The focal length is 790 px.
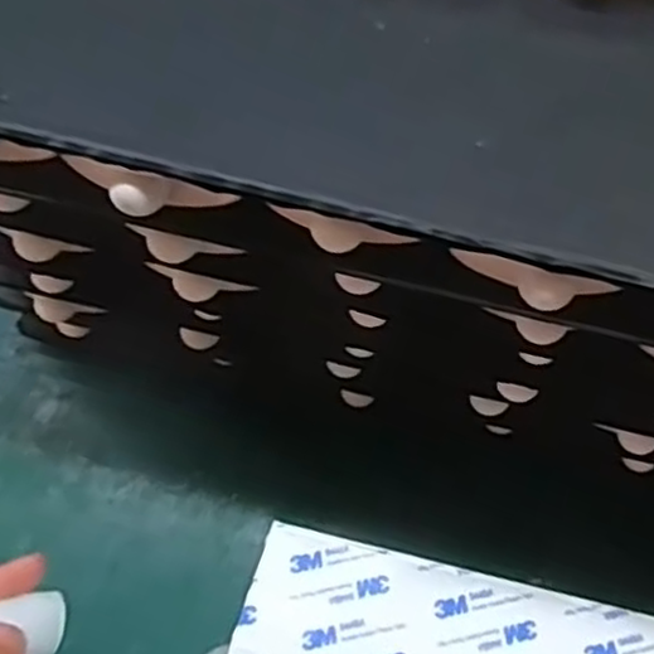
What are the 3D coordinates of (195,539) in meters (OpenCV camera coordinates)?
(-0.050, 0.082, 0.340)

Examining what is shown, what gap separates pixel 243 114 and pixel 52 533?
0.196 meters

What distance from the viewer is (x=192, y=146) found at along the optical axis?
22.2 centimetres

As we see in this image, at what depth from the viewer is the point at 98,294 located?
0.375 meters

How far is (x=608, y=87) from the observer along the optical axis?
23.4 centimetres

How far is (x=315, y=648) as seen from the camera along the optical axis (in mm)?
321

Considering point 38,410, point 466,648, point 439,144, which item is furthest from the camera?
point 38,410

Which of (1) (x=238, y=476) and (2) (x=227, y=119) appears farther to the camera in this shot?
(1) (x=238, y=476)

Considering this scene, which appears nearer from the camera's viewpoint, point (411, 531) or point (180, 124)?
point (180, 124)

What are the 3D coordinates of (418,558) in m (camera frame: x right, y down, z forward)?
(0.038, 0.091, 0.334)

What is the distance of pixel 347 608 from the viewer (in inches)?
12.86

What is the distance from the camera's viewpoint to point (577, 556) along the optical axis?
330 mm

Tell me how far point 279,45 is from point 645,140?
4.59 inches

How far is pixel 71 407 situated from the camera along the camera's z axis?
1.207 feet

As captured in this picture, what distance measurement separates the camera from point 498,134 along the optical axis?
22.4 cm

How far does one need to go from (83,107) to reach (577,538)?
24.9 centimetres

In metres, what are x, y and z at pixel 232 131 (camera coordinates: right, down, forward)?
(-0.027, -0.056, 0.225)

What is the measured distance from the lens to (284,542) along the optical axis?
0.338 meters

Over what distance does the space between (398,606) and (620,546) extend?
3.67 inches

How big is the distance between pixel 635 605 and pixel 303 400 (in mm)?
158

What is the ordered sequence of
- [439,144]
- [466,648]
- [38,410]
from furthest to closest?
[38,410] > [466,648] > [439,144]

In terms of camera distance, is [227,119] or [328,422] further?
[328,422]

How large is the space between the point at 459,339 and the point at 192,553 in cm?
13.6
